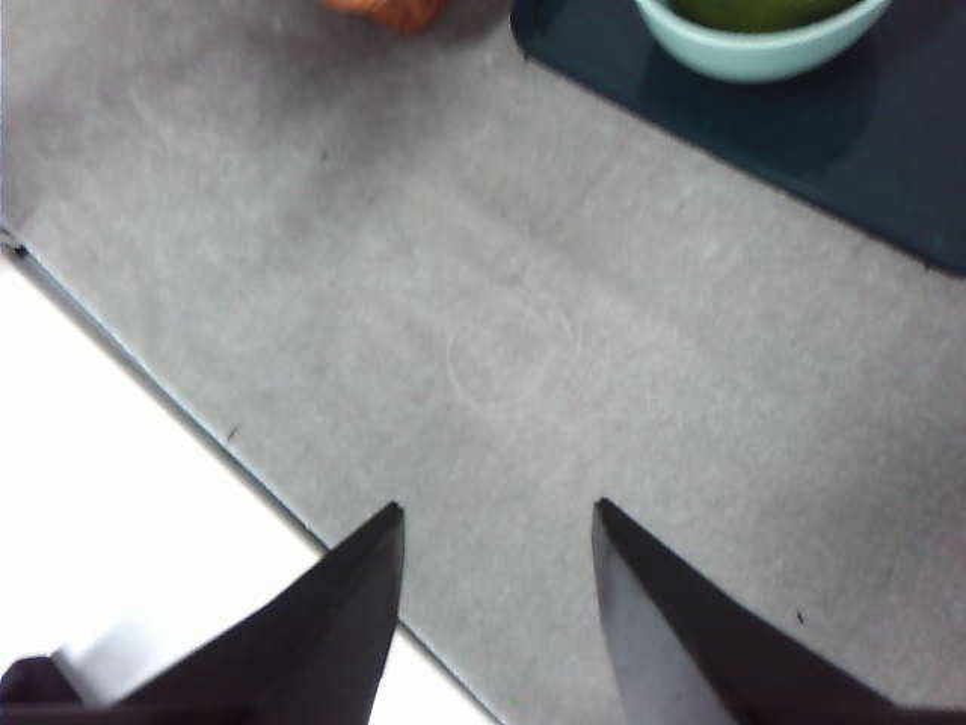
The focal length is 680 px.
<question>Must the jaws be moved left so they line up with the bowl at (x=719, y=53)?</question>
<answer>No.</answer>
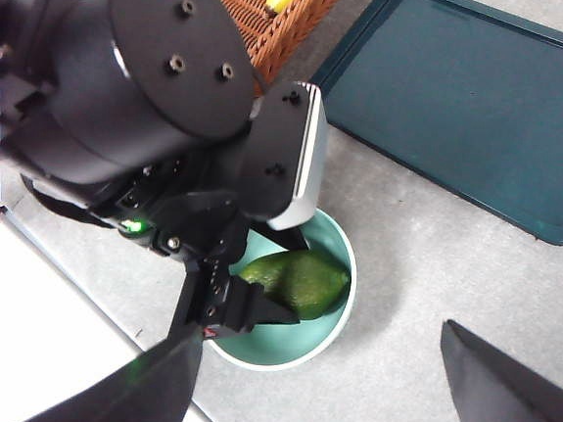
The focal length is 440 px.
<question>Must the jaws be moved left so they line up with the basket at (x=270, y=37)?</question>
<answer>Yes.</answer>
